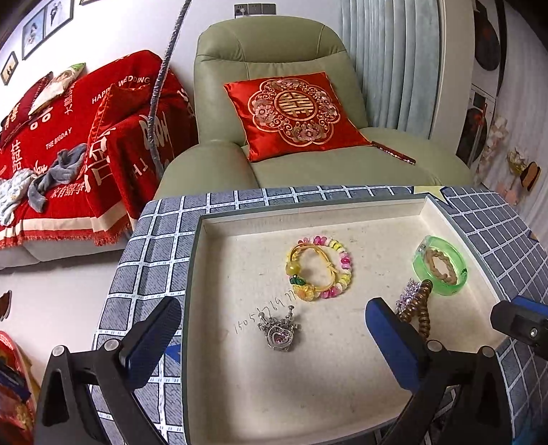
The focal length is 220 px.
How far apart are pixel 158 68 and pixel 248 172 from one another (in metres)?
1.00

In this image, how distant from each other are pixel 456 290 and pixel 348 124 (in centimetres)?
68.3

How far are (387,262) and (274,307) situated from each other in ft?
0.41

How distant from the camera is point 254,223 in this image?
0.775 ft

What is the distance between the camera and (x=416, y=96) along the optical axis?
0.68 metres

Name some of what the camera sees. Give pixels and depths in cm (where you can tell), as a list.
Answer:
- beaded bracelet (320,267)
- tray (305,394): 11.9 cm
- silver heart pendant (279,333): 14.9 cm

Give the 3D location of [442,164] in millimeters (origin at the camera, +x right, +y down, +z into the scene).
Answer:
(543, -197, 543)

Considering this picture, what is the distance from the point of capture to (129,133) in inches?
20.90

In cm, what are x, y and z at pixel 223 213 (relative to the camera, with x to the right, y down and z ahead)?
(-5.3, -1.0, 22.5)

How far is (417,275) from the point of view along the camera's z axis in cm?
18.7

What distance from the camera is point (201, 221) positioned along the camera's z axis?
0.22 meters

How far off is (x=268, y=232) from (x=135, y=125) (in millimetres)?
654

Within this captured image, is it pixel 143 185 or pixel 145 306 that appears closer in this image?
pixel 145 306

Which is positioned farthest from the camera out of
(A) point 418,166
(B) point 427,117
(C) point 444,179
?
(B) point 427,117

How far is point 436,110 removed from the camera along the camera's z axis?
0.69 m

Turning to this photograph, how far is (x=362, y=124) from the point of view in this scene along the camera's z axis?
0.90m

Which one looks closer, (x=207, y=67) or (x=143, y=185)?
(x=143, y=185)

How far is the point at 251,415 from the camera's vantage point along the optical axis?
0.354ft
